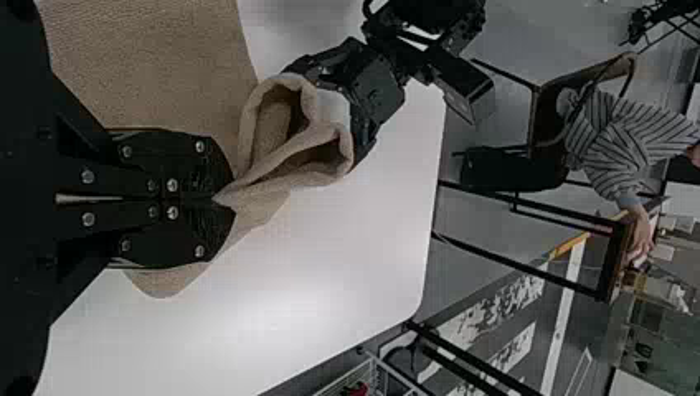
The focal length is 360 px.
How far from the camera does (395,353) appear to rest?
7.077 feet

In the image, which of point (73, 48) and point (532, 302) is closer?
point (73, 48)

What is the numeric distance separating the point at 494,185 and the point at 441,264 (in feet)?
2.089

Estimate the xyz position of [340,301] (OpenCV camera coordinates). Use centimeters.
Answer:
(-2.2, 16.1, 55.0)

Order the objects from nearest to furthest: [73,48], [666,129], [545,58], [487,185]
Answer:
[73,48] < [666,129] < [487,185] < [545,58]

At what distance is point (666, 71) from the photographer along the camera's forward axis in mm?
5364

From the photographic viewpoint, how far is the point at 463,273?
2.612 meters

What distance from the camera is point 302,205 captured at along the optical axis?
463mm

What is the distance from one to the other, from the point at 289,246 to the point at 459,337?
2731mm

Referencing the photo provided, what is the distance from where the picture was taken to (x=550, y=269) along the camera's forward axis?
404.1cm

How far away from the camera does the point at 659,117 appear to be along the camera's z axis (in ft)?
4.666

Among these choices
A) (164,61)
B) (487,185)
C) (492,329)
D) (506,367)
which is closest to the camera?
(164,61)

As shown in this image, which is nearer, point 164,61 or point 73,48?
point 73,48

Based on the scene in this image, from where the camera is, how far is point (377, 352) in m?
2.046

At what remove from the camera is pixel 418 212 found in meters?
0.638

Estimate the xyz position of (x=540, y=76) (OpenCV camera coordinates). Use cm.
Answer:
(145.2, -94.1, 279.1)

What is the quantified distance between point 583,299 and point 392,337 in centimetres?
473.0

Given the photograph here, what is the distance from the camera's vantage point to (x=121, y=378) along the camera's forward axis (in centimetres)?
35.6

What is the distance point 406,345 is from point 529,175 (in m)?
1.259

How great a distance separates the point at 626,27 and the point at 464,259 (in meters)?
3.529

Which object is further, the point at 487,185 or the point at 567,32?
the point at 567,32

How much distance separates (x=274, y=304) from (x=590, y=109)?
178.0 centimetres

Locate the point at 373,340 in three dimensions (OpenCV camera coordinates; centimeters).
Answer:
(10.3, 80.8, 200.0)
